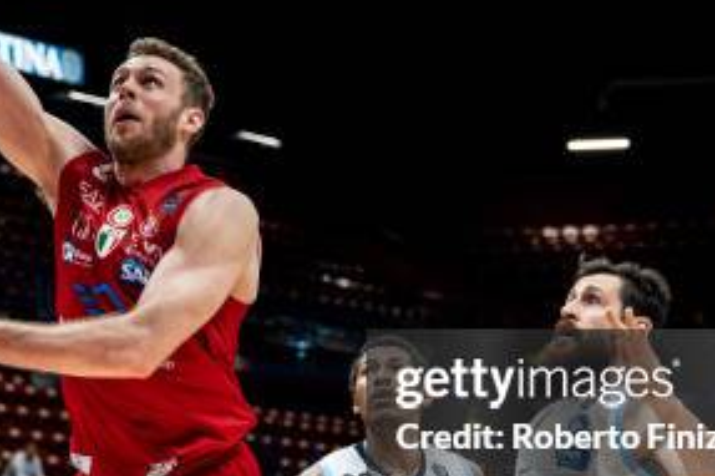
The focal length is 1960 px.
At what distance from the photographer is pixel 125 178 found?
4.58m

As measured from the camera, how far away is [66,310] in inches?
177

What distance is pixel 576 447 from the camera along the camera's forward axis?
528 centimetres

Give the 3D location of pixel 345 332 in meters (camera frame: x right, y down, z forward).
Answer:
(-0.18, 1.32, 27.41)

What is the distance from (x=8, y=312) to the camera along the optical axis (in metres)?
23.4

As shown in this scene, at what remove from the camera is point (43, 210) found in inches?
1060

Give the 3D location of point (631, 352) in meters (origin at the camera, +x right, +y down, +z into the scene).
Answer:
(0.73, 0.31, 5.32)

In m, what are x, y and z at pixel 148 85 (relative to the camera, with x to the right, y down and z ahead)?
(-0.49, -0.36, 4.59)

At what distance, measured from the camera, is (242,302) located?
4.61 m

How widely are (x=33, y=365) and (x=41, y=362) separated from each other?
2cm

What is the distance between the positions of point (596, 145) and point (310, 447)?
8.11 metres

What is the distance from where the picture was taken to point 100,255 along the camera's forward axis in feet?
14.6

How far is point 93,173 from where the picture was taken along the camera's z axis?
460 cm

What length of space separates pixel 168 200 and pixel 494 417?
65.8ft

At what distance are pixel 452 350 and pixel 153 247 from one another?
2217 centimetres

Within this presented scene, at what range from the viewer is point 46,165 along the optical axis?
15.3 feet

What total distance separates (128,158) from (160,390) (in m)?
0.56
